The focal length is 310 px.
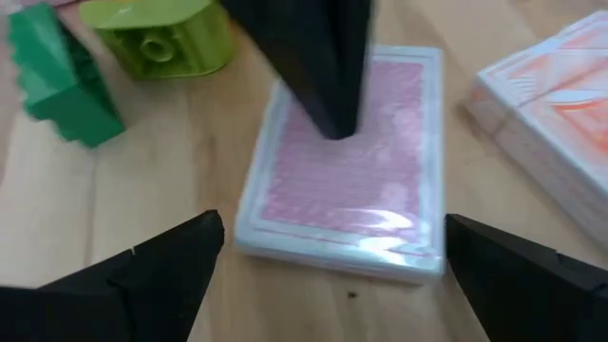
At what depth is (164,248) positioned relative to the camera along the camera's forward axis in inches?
2.97

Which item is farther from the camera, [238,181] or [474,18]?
[474,18]

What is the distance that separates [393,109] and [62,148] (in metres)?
0.15

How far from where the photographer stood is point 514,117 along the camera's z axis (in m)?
0.11

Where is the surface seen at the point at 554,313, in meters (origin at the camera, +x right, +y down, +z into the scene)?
(0.053, 0.030, 0.065)

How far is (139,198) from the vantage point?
0.13 m

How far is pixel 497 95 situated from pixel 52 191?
0.19 m

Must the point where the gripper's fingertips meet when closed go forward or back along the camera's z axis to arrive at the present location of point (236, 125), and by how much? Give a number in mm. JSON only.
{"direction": "forward", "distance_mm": 33}

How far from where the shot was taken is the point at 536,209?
4.45 inches

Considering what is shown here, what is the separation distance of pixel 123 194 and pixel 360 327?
109 mm

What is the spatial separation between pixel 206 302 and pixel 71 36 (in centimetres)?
14.2

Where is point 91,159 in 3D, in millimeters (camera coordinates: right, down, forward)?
(-98, -6, 141)

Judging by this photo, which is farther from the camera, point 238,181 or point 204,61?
point 204,61

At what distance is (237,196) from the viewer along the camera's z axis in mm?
127

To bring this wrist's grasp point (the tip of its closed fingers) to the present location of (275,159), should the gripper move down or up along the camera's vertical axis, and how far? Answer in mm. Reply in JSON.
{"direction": "up", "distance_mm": 23}

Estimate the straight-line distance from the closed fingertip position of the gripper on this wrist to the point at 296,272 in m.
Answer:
0.02

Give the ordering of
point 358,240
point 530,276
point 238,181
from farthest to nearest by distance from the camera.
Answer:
point 238,181 → point 358,240 → point 530,276

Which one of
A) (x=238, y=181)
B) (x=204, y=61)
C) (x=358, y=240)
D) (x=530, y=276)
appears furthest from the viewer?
(x=204, y=61)

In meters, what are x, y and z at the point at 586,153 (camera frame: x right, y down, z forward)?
(0.093, -0.006, 0.101)

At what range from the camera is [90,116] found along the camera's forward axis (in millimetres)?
132

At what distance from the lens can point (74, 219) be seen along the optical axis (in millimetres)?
128

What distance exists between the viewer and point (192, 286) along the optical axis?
0.09 metres

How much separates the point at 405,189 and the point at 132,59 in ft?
0.46

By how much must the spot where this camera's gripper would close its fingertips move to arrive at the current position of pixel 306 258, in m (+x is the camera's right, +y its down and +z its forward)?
(-0.010, 0.010, -0.007)

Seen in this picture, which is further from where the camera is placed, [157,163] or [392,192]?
[157,163]

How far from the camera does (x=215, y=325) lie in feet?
0.35

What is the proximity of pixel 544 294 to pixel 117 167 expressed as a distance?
0.512 ft
